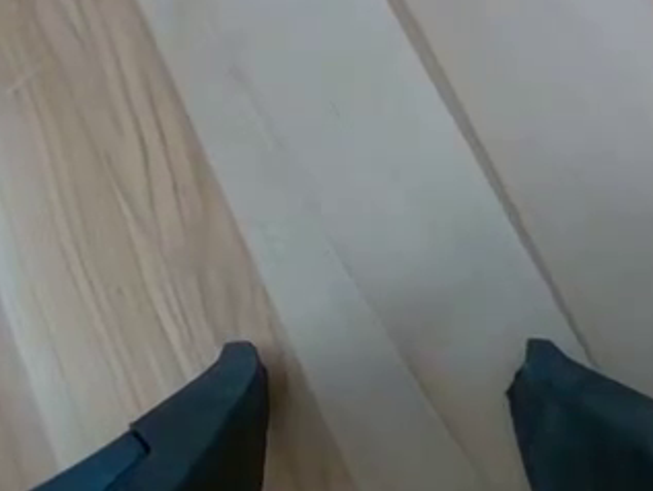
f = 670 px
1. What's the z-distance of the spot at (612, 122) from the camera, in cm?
12.1 centimeters.
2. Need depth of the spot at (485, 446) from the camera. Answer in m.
0.107 meters.
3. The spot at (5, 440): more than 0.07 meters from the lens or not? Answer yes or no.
Yes.
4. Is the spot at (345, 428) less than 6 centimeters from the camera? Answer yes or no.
No.
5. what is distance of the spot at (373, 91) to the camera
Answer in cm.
12.4 centimeters.
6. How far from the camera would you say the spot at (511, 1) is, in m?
0.128 meters.
